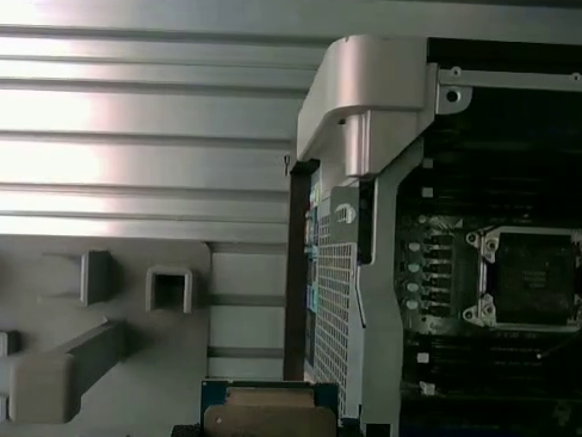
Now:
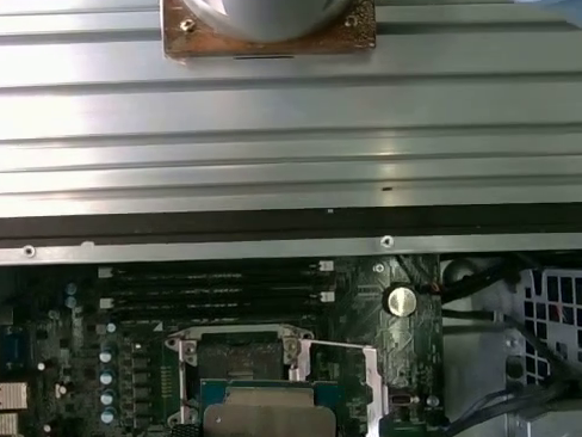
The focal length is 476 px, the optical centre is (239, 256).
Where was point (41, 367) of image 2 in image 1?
hidden
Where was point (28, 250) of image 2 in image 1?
[575, 77]
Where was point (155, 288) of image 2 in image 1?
[461, 186]
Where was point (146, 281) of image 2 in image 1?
[454, 178]
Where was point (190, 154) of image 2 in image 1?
hidden
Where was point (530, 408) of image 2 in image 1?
out of view
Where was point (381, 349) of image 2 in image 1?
out of view
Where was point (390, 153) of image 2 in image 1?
out of view
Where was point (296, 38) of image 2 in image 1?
out of view
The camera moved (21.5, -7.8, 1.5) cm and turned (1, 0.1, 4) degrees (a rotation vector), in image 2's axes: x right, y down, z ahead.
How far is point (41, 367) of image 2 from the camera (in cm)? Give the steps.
In image 1: hidden, so can't triangulate
Depth by eye ~ 31.9 cm
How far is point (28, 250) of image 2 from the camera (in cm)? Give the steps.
In image 1: (575, 77)
Lens distortion: small
With the camera's turn undone = (575, 77) rotated by (-1, -0.1, -4) degrees = (559, 64)
Shift in x = 559 - 28 = 531 px
Pixels from centre = 559 - 239 = 320 px
Depth = (focal length * move right - pixels from centre * move ahead) / shift = (476 * 21.5 - 320 * 1.5) / 531 = (10234 - 480) / 531 = 9754 / 531 = 18.4 cm
